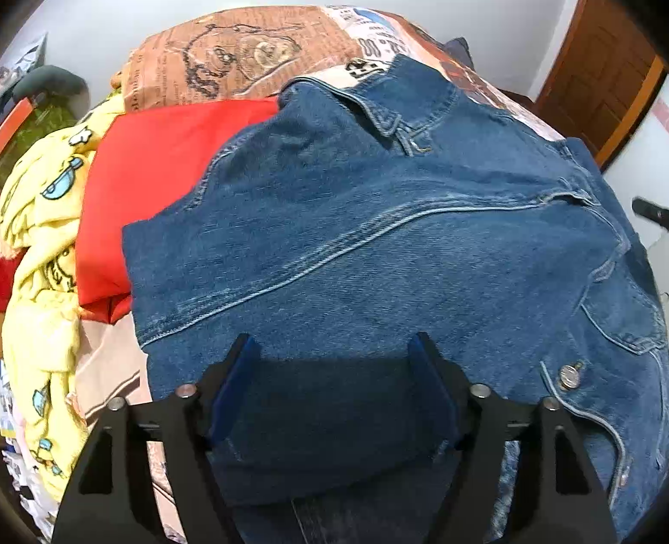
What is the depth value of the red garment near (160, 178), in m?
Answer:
0.193 m
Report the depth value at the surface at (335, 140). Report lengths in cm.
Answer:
15.8 cm
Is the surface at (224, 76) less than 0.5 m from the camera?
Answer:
yep
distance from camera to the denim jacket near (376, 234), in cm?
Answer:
13.4 cm
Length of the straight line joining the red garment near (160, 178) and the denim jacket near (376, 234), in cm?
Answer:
20.1 cm
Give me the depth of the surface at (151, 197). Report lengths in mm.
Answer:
184 mm
